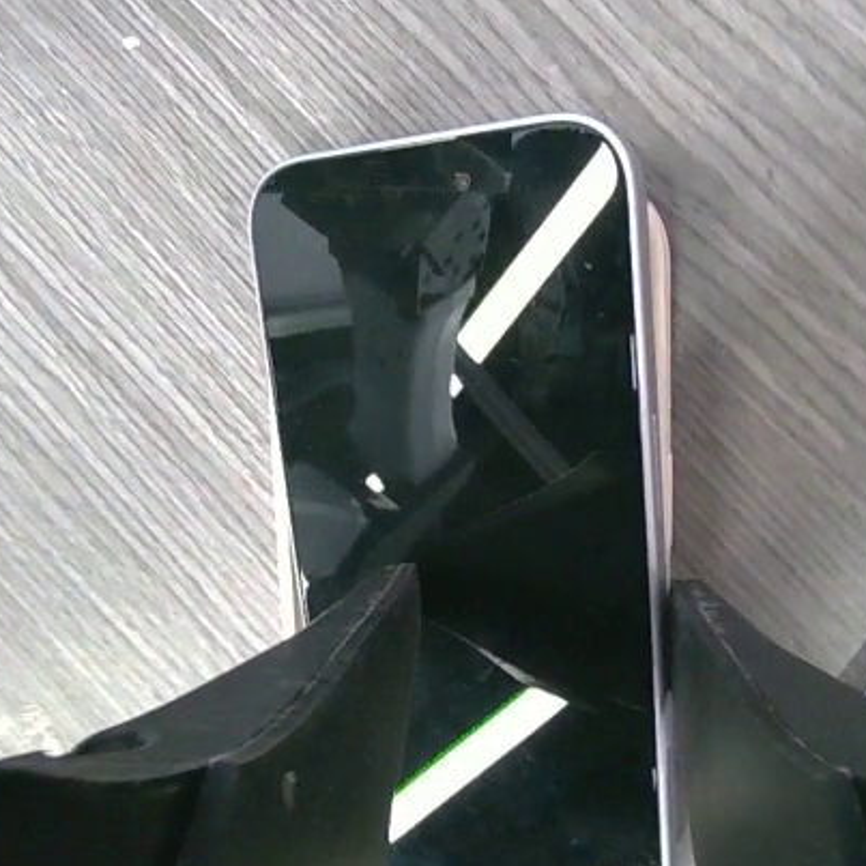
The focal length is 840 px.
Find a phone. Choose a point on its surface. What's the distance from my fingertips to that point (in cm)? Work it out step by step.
Where the fingertips would meet: pixel (539, 595), depth ≈ 14.9 cm
Phone: pixel (463, 289), depth ≈ 13.6 cm
Forward = object depth - fingertip depth = 13.6 - 14.9 = -1.3 cm
Right of the fingertips ≈ -1.2 cm
Down from the fingertips ≈ -5.1 cm
Total distance = √(forward² + right² + down²) = √((-1.3)² + (-1.2)² + (-5.1)²) = 5.4 cm
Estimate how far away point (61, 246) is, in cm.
17.7
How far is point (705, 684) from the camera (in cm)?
10.5
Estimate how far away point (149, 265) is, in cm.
17.3
